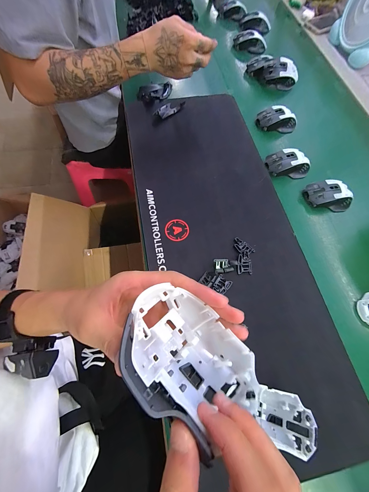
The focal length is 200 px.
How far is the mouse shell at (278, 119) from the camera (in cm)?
54.2
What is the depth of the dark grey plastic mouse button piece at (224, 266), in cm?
36.9
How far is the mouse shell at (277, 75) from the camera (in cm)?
61.5
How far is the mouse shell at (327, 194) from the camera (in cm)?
45.2
